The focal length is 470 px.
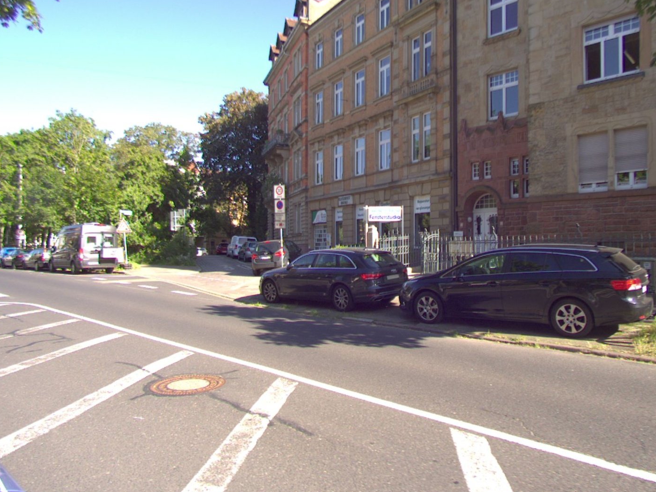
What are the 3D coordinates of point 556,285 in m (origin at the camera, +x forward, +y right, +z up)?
(7.64, 3.84, -0.64)

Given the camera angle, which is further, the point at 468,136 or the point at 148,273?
the point at 148,273

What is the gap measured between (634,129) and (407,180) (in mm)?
10466

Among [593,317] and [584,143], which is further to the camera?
[584,143]

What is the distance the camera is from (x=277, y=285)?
1297 centimetres

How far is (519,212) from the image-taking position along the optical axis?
18.3 m

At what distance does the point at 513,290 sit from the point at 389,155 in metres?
20.6

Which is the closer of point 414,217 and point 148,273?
point 414,217

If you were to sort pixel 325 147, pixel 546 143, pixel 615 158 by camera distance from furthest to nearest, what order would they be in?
pixel 325 147
pixel 546 143
pixel 615 158

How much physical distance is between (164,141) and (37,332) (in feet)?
213

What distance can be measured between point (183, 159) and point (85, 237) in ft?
109

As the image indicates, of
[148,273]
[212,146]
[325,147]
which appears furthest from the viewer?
[212,146]

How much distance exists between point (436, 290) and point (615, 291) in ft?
10.3

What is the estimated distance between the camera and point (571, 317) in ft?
25.1

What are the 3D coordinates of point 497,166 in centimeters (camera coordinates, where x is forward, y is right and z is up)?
(1896, 708, 323)

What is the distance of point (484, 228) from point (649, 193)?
23.8 feet

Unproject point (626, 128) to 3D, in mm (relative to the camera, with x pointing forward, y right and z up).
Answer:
(14177, 9515, 3619)

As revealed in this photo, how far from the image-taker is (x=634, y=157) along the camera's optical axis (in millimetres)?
14030

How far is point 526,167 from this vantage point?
18.3 meters

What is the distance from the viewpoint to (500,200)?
18.8 m

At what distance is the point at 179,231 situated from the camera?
121 feet

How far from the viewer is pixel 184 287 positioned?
57.6 feet

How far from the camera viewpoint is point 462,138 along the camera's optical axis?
20.1m
